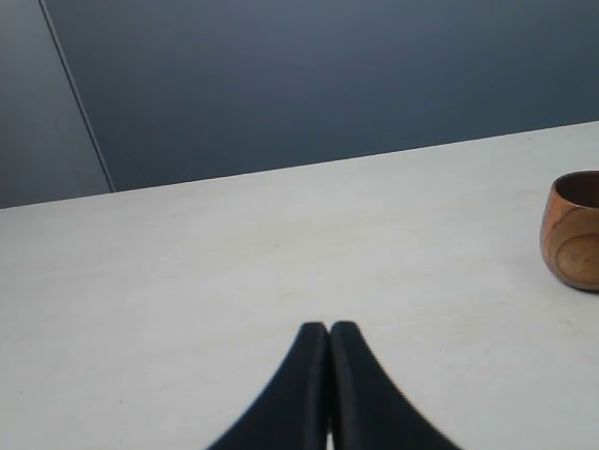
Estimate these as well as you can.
The approach depth from the fingertips to the cup seen at 596,230 is about 24cm.
The off-center distance of the cup seen at 596,230 from the gripper centerline is 19cm right.
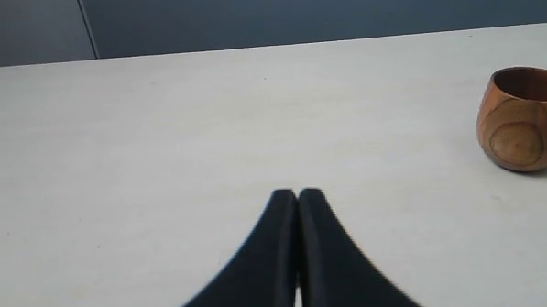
The approach depth from the fingertips to the cup seen at 524,119 is about 24cm.
The off-center distance of the cup seen at 524,119 from the gripper centerline is 19cm right.
